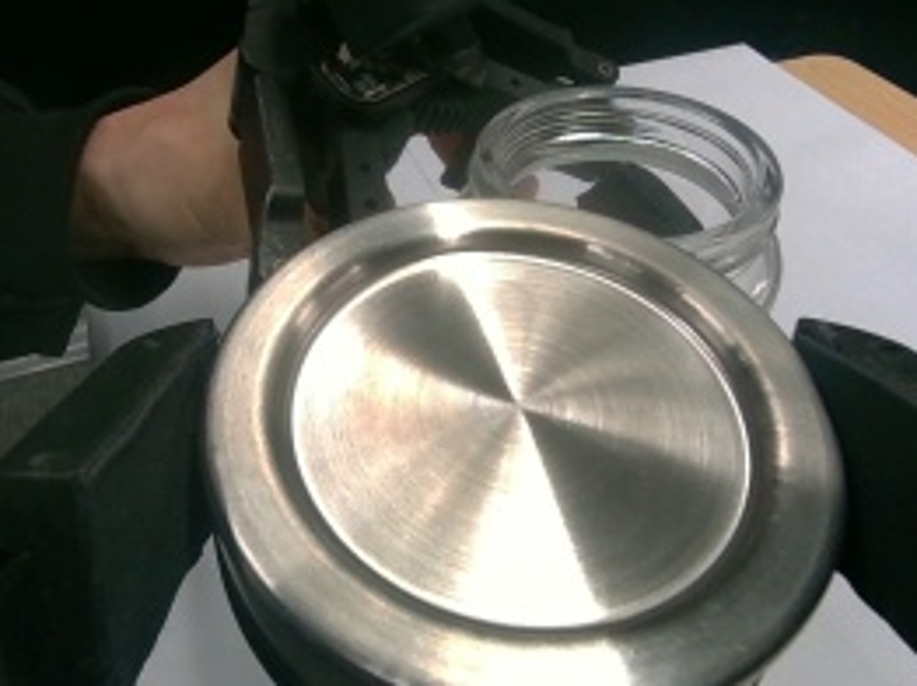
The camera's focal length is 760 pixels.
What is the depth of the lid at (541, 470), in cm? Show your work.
True size ≈ 6.3 cm
Opposite edges: (211, 470), (838, 470)
Size in pixels = 838 - 211 = 627 px
Depth = focal length × true size / size in pixels = 760 × 6.3 / 627 = 7.6 cm
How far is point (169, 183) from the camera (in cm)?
23.4
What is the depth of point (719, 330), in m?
0.09
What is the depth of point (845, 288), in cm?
39.1
